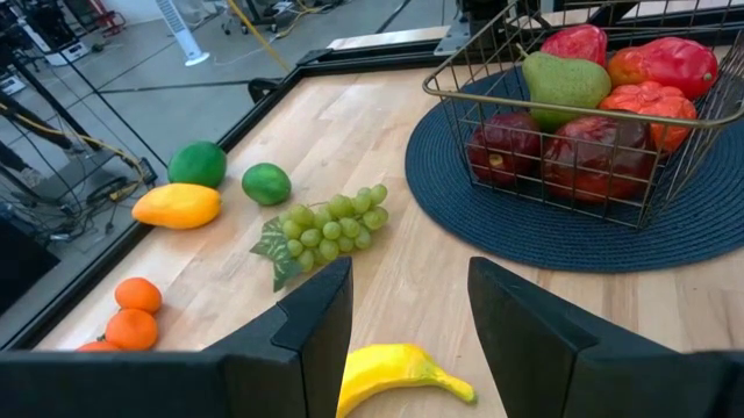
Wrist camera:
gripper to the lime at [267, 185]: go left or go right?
left
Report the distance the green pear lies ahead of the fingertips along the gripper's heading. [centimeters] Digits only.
22.8
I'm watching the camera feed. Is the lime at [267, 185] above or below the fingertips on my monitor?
Above.
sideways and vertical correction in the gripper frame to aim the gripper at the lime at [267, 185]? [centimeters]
14.1 left and 6.9 down
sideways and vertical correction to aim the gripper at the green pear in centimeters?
14.9 right and 5.1 up
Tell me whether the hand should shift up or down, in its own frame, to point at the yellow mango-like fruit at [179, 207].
down
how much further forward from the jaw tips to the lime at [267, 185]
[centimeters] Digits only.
34.2
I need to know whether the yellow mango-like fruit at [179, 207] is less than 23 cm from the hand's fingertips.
Nope.
